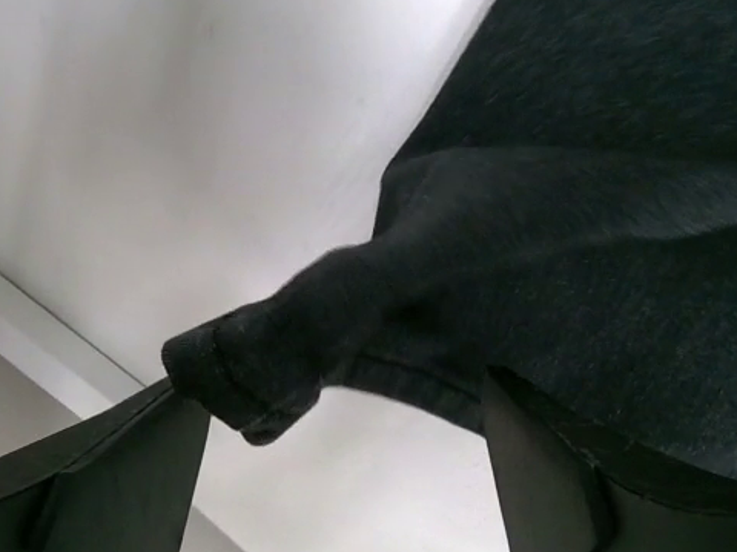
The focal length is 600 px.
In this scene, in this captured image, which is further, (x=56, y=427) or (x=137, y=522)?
(x=56, y=427)

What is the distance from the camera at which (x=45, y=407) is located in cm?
38.8

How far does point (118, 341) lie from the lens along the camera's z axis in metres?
0.303

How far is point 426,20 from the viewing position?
163 mm

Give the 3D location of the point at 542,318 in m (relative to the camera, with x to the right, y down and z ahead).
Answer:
(0.048, 0.012, 0.167)

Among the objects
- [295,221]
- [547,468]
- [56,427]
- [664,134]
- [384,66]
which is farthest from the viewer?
[56,427]

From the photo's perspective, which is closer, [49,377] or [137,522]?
[137,522]

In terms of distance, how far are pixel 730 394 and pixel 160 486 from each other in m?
0.147

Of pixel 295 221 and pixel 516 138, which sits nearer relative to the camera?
pixel 516 138

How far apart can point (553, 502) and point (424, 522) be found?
17.9cm

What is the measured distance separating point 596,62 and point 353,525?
22.8 cm

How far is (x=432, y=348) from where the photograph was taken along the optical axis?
0.175m

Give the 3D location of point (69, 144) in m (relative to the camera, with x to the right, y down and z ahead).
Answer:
(-0.124, -0.054, 0.251)

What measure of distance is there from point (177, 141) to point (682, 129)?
0.166 meters

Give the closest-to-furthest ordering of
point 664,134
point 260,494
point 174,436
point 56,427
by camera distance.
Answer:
point 174,436, point 664,134, point 260,494, point 56,427

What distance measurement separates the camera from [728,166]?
0.142m

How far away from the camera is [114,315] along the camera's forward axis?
0.294m

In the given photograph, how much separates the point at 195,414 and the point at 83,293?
0.626 ft

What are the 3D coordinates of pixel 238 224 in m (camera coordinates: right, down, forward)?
(-0.049, -0.019, 0.228)

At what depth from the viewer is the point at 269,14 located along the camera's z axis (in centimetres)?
18.4

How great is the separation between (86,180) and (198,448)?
0.162 meters

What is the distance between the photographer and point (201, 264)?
0.247 m

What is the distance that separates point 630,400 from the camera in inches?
6.64
